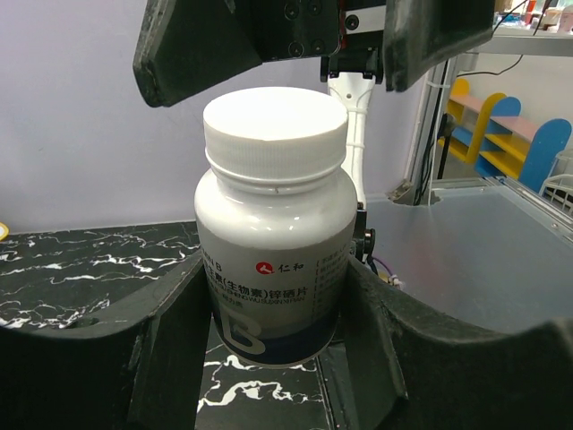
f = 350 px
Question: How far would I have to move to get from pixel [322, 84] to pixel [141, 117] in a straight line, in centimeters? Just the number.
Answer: 33.7

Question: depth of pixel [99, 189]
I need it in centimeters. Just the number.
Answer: 69.6

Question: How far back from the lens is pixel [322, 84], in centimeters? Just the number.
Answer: 65.1

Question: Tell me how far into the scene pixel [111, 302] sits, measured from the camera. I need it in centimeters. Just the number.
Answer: 52.2

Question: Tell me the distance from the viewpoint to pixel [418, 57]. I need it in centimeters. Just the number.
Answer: 8.1

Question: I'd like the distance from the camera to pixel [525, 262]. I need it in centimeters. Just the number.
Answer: 59.3

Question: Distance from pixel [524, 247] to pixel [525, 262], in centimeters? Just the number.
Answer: 4.6

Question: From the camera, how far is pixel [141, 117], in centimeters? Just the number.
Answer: 63.5

